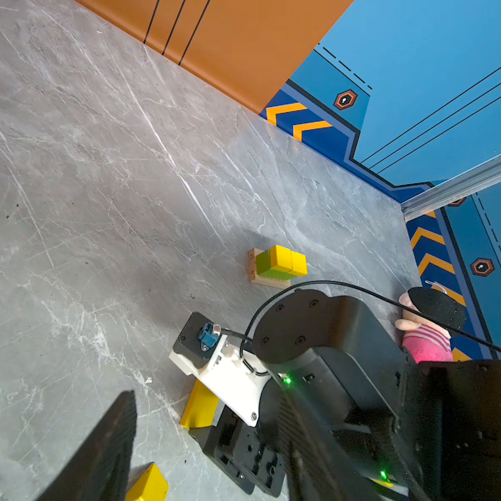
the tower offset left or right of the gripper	Right: 10cm
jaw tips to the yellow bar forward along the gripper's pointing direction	15cm
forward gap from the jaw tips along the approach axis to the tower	28cm
